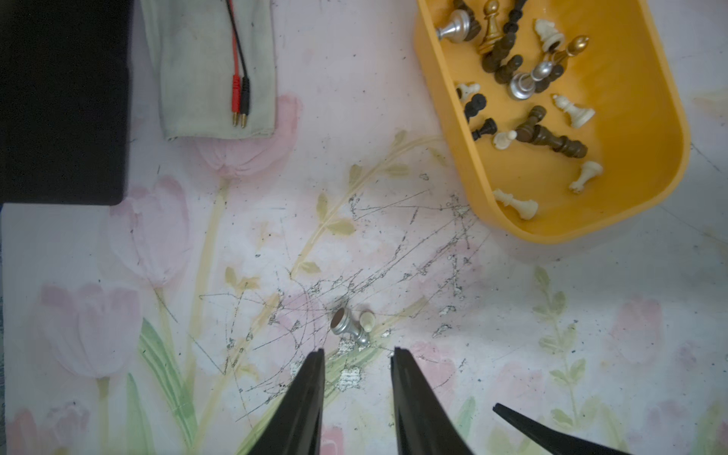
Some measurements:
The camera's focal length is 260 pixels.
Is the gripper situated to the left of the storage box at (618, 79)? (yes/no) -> Yes.
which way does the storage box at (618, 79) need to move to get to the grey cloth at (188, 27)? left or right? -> left
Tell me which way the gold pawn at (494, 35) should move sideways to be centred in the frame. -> left
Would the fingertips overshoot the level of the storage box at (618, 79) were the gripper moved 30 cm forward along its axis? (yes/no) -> Yes.
